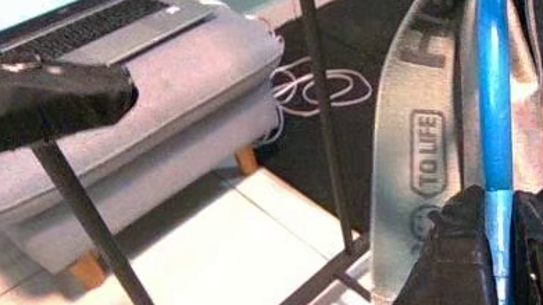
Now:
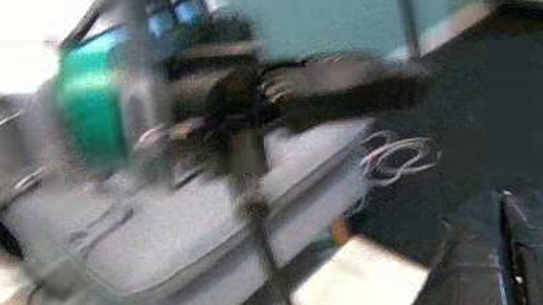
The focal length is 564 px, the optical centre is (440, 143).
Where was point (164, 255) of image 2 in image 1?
[19, 177]
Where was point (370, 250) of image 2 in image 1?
[276, 186]
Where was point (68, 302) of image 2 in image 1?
out of view
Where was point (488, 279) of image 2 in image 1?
on the gripper
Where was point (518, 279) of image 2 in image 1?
on the gripper
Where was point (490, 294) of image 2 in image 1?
on the gripper
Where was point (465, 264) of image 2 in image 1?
on the gripper
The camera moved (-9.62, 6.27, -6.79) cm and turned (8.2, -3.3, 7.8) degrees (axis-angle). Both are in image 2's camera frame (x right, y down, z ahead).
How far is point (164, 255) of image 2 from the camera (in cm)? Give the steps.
Same point in image 1: (19, 177)
Lens distortion: small
Without the rotation = (19, 177) rotated by (-8.2, 3.3, -7.8) degrees = (71, 310)
Shift in x = 71 − 164 = -93 px
Pixels from centre = 71 − 440 = -369 px
Depth = (focal length × move right − pixels from centre × move ahead) / shift = (564 × (-9.62) − (-369) × (-6.79)) / (-93) = (-5425.68 − 2505.51) / (-93) = -7931.19 / (-93) = 85.3 cm
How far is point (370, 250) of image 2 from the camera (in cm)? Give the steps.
Same point in image 1: (276, 186)
Lens distortion: small
Without the rotation = (276, 186) rotated by (-8.2, 3.3, -7.8) degrees = (320, 287)
Shift in x = 320 − 370 = -50 px
Pixels from centre = 320 − 440 = -120 px
Depth = (focal length × move right − pixels from centre × move ahead) / shift = (564 × (-9.62) − (-120) × (-6.79)) / (-50) = (-5425.68 − 814.8) / (-50) = -6240.48 / (-50) = 124.8 cm
